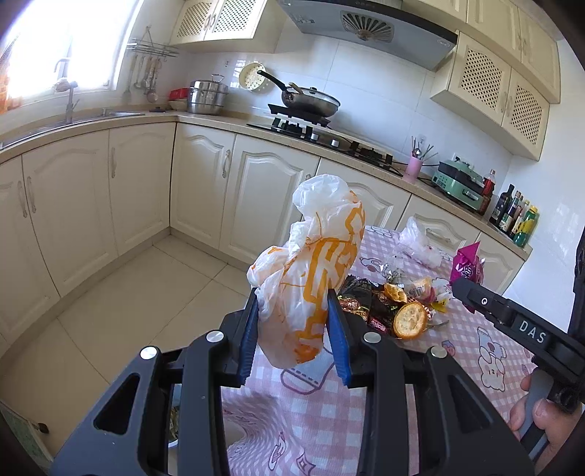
pixel (343,119) depth beyond pixel (286,119)	0.257 m
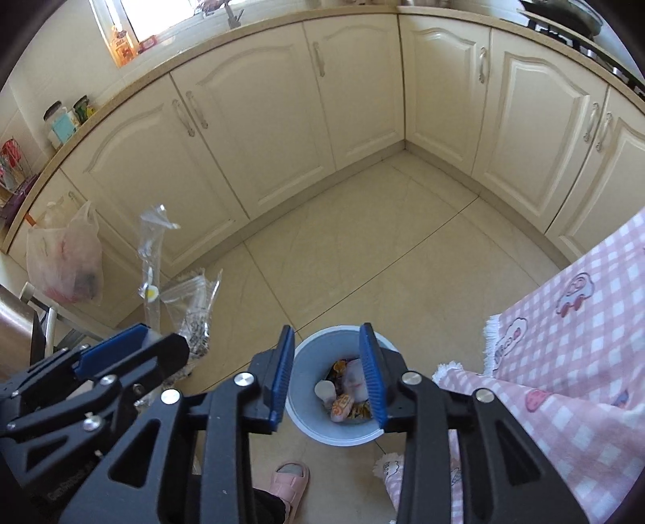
pixel (411,166) depth beyond pixel (516,224)	0.288 m
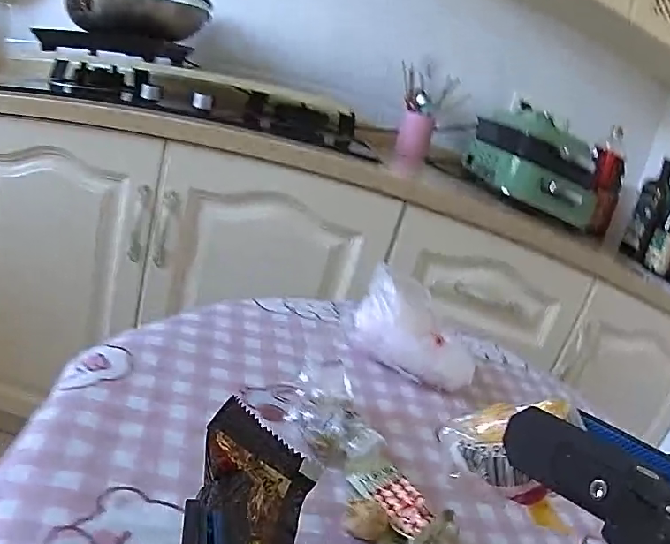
pixel (225,107) depth beyond pixel (276,454)	0.921 m
